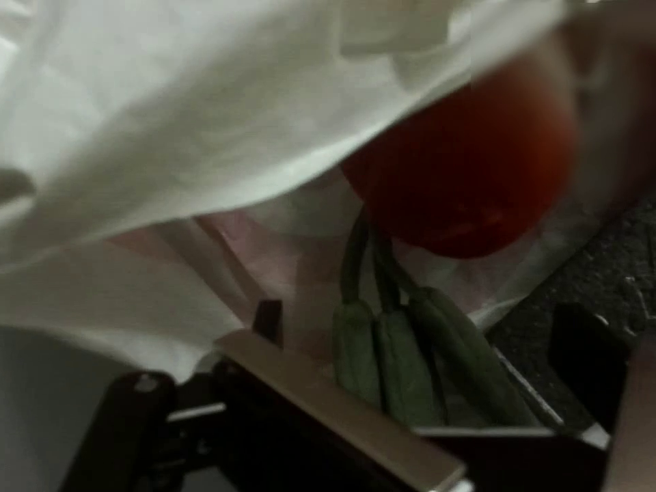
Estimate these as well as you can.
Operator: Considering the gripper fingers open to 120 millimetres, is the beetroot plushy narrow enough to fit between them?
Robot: yes
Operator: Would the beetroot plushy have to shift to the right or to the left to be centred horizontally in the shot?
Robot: left
